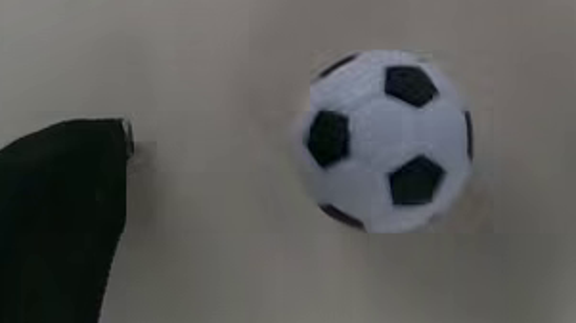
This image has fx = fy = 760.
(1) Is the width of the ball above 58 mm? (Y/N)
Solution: N
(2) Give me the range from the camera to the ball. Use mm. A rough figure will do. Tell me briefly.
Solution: Around 93 mm.
